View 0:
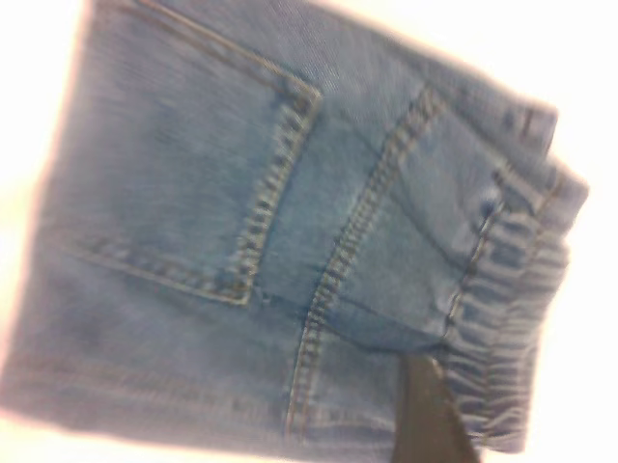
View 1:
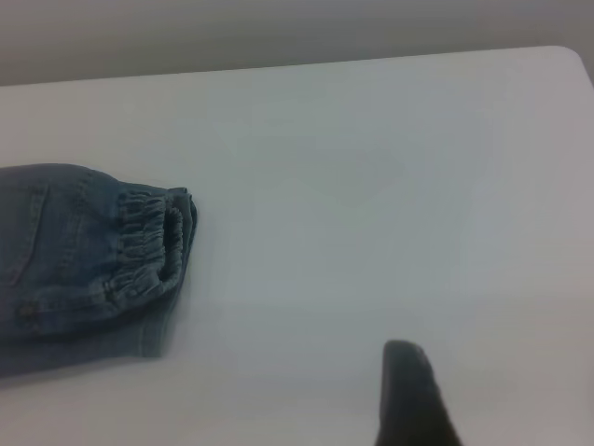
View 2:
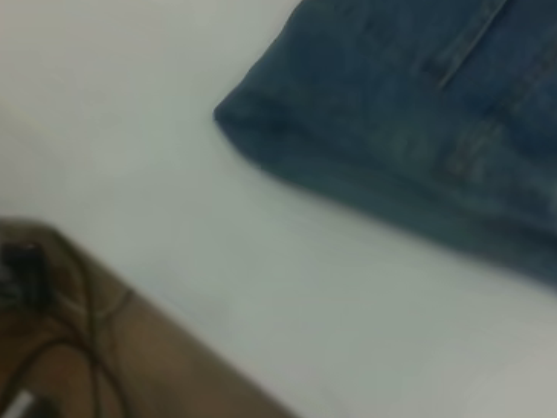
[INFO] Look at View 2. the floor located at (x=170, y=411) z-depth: 56.9 cm
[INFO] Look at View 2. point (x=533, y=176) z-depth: 51.2 cm
